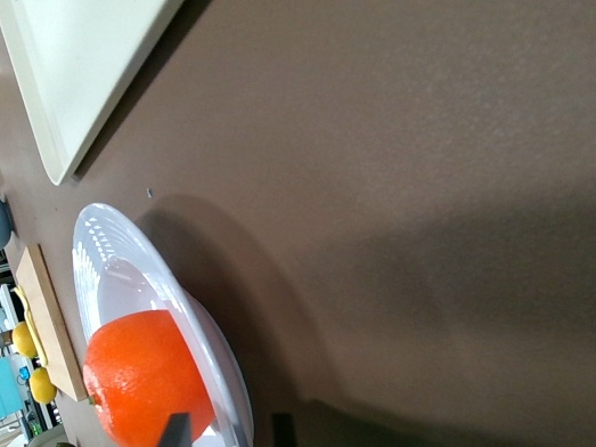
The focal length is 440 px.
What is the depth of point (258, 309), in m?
0.184
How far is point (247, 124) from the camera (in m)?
0.157
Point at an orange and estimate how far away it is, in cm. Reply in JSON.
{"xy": [140, 371], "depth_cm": 19.1}
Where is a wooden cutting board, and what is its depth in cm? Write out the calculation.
Position in the image: (32, 274)
Edges: (24, 251), (71, 398)
Apparent size = √((71 − 24)² + (398 − 251)²) = 154 px
Actual size ≈ 23.8 cm
Distance = focal length × actual size / apparent size = 440 × 23.8 / 154 = 68.0 cm
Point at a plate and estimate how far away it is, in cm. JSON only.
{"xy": [123, 278], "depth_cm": 25.6}
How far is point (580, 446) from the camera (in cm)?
9.2
